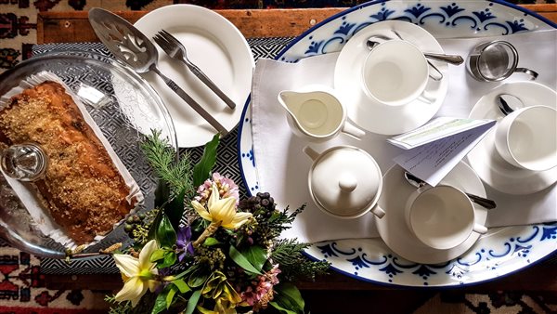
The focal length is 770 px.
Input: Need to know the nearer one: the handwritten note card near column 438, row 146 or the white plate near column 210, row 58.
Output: the handwritten note card
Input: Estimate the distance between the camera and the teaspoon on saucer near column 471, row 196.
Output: 1069 millimetres
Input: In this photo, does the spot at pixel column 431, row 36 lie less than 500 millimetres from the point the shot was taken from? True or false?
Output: false
